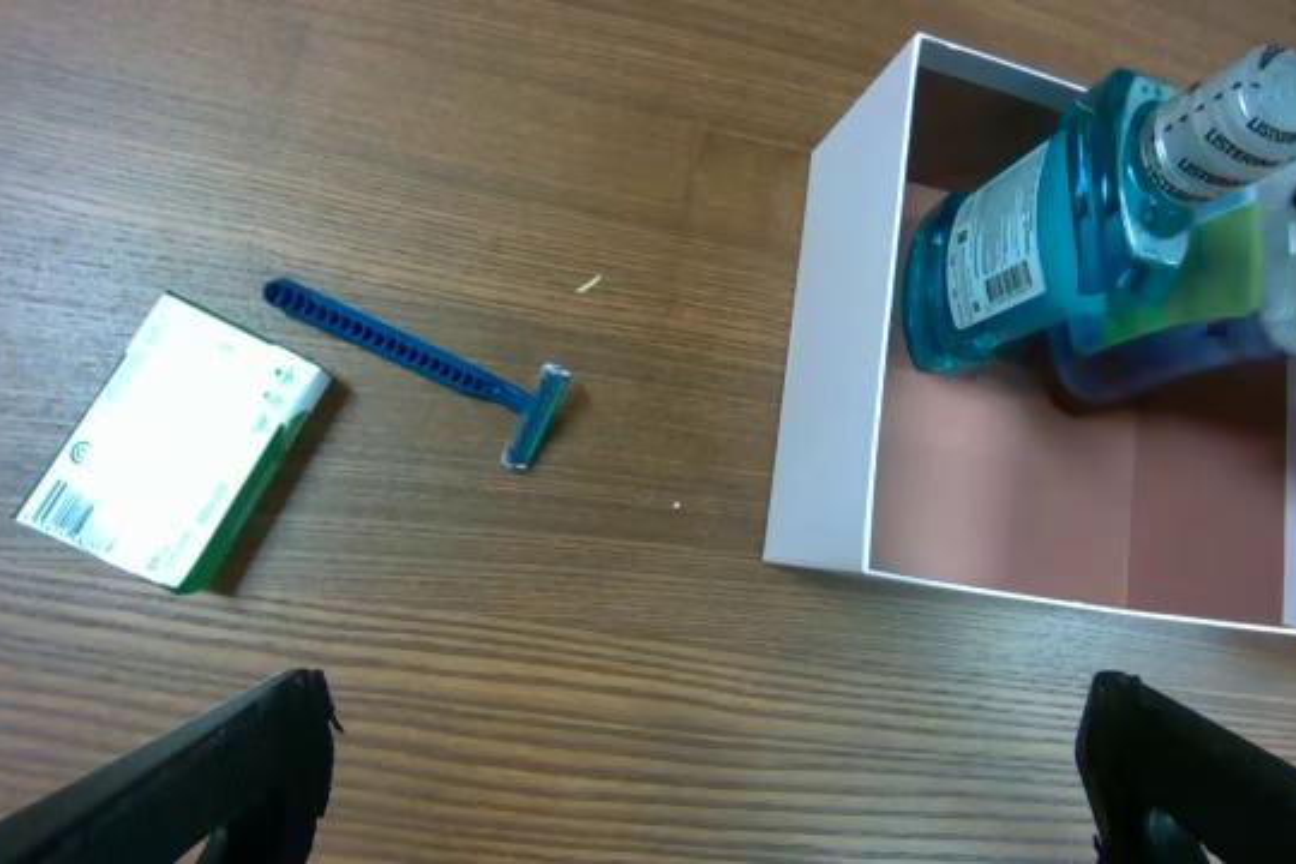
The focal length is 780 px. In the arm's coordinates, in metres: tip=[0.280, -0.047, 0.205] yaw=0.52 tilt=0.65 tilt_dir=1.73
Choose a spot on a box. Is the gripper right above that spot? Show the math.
Box: at (145, 495)
Where the gripper would land: (559, 598)
Offset right in the image ≈ -0.136 m
Offset up in the image ≈ 0.035 m
Image right, in the arm's axes = (cos(yaw), sin(yaw)) = (cos(0.52), sin(0.52)) = (0.868, 0.497)
Image up, in the arm's axes = (-sin(yaw), cos(yaw)) = (-0.497, 0.868)
Move = offset right × image right + offset up × image up = -0.136 × (0.868, 0.497) + 0.035 × (-0.497, 0.868) = (-0.135, -0.037) m
Target = tip + move = (0.280, -0.047) + (-0.135, -0.037) = (0.145, -0.084) m
Distance to move = √((-0.135)² + (-0.037)²) = 0.140 m
Lined up (within 0.02 m)? 0.140 ≥ 0.02, so no
